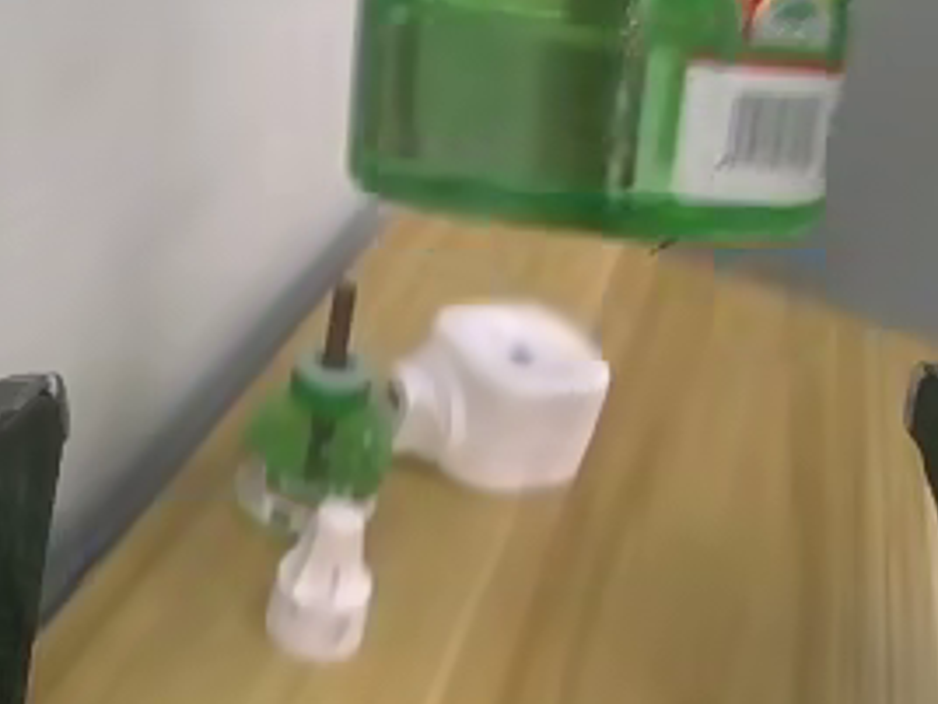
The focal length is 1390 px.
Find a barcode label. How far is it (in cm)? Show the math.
Pixel: (754, 127)
Endpoints: (749, 205), (760, 73)
Apparent span = √((760 − 749)² + (205 − 73)²) = 132 px
Actual span ≈ 1.2 cm
Depth = focal length × actual span / apparent span = 1390 × 1.2 / 132 = 12.6 cm
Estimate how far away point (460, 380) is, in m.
0.434
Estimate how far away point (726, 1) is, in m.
0.119
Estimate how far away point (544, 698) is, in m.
0.362
